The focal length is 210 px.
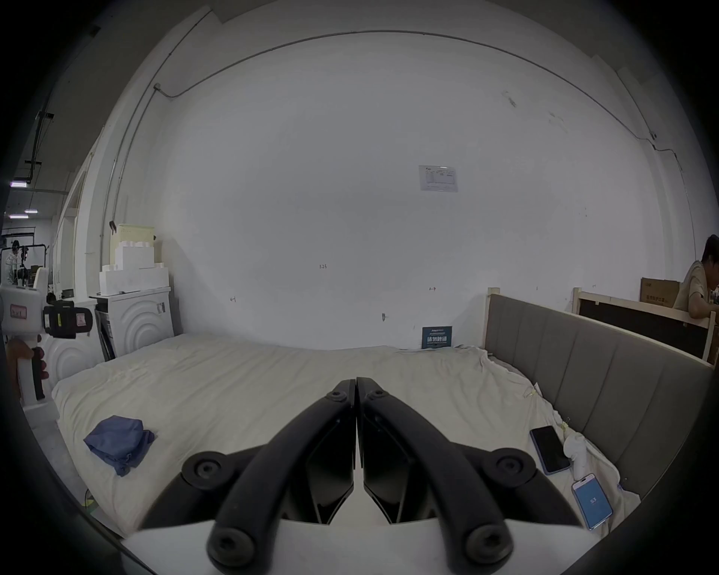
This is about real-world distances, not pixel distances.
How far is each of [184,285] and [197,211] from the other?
58.6 centimetres

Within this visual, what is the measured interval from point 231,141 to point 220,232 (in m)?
0.72

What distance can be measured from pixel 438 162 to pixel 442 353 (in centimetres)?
108.9

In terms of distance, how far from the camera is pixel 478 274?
1.11 m

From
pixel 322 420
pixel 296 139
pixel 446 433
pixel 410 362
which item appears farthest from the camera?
pixel 296 139

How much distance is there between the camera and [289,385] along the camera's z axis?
746mm

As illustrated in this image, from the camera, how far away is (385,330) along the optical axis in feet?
3.91

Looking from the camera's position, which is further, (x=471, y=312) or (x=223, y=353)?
(x=471, y=312)

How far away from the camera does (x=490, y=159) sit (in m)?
1.03

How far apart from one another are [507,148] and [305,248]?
149.9cm

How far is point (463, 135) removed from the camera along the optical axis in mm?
1027

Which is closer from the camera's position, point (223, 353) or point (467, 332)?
point (223, 353)

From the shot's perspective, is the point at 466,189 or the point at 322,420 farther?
the point at 466,189

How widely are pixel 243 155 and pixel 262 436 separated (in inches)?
63.48

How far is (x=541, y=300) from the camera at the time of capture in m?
1.07

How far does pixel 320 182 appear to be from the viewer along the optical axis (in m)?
1.15

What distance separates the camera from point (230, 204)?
1.21m

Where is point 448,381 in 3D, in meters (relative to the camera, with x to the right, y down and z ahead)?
(0.343, 0.364, 0.734)

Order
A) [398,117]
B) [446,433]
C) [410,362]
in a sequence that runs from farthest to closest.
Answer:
[398,117], [410,362], [446,433]

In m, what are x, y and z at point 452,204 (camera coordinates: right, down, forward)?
(0.532, -0.478, 1.091)

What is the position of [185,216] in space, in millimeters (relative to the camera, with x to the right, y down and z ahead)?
(-1392, -568, 1260)

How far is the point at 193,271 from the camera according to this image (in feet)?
4.24

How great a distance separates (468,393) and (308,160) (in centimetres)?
144.5
